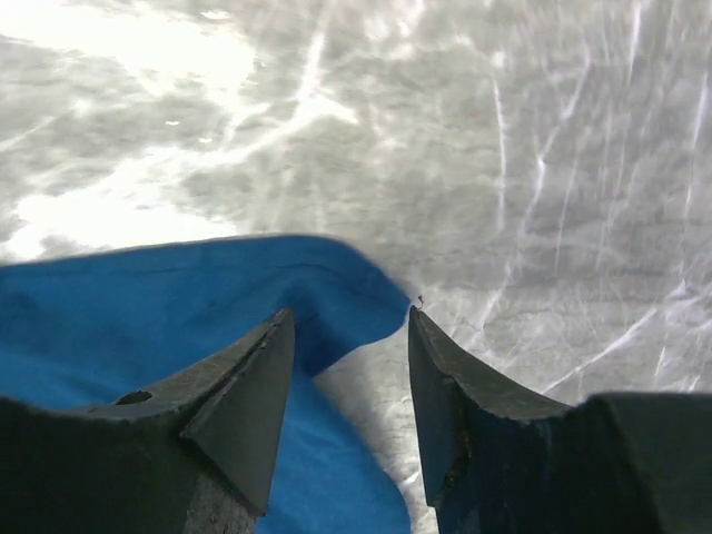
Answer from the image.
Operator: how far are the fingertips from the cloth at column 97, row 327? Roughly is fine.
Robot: 0.12 metres
